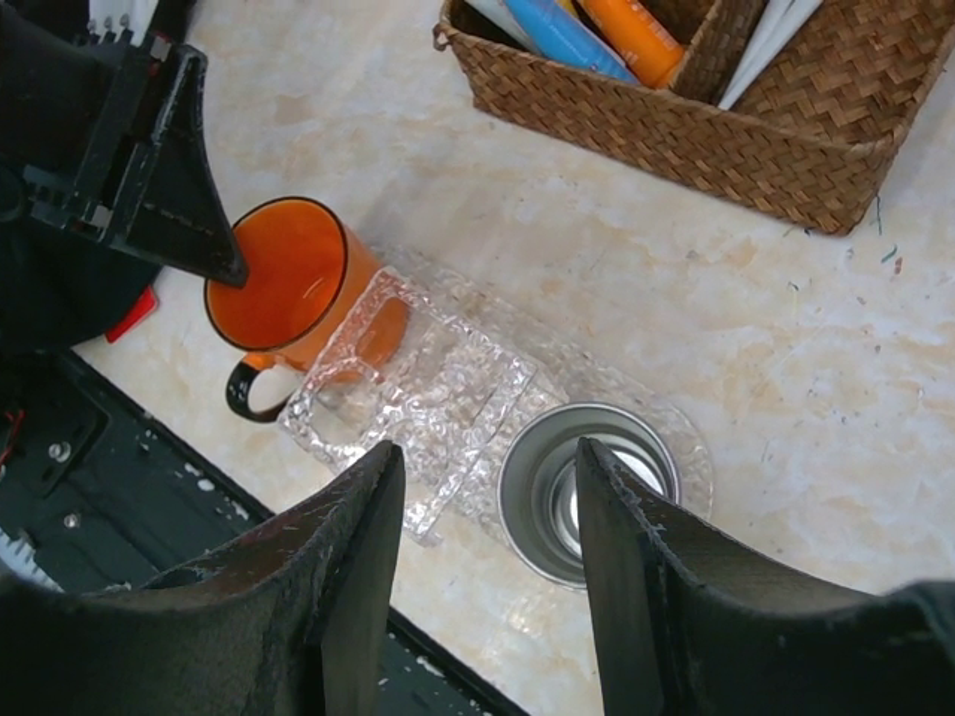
**Question:** Would the hand remain short of the wicker basket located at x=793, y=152 following a 40 centimetres forward move along its axis? Yes or no?
**Answer:** No

**Question:** Does the wicker basket appear on the left or right relative to the tool tip?
**Answer:** Right

